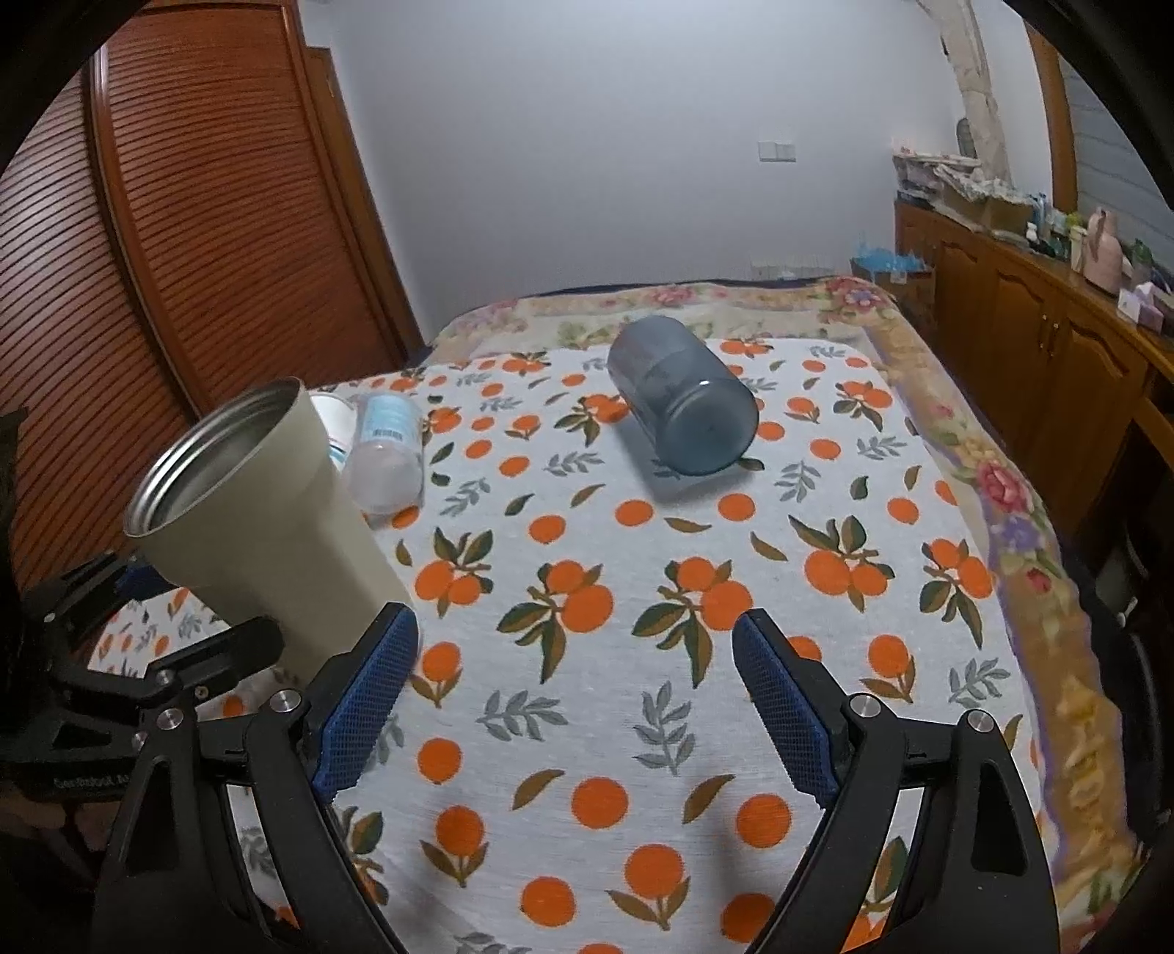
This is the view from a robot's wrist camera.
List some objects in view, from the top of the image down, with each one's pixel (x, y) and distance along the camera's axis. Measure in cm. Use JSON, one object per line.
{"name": "white cup", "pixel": [338, 417], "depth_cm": 31.7}
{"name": "clear plastic bottle", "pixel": [698, 418], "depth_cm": 22.8}
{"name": "clear plastic bottle", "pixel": [383, 471], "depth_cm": 26.9}

